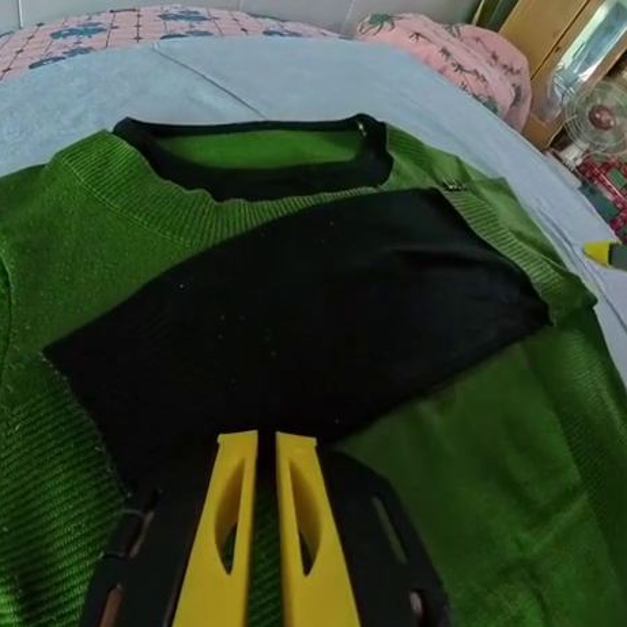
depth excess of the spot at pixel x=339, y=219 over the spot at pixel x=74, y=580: 19.4 centimetres
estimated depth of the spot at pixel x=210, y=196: 30.0 centimetres
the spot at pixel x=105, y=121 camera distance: 35.5 centimetres
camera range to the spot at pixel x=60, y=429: 16.2 centimetres
